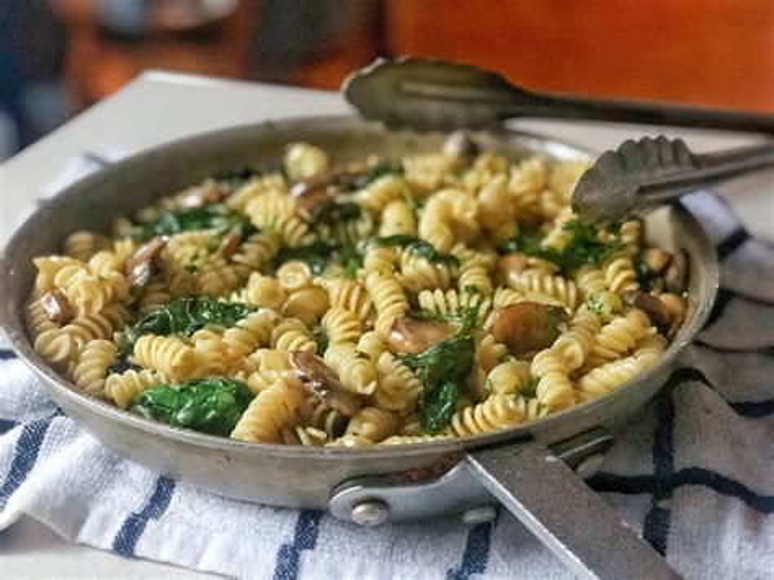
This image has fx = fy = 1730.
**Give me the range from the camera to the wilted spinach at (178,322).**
72.8 cm

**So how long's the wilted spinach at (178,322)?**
6.5 cm

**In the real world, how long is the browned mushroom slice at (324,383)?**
3.5 cm

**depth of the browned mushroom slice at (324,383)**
66.2 cm

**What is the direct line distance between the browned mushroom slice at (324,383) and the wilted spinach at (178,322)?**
9.4 cm

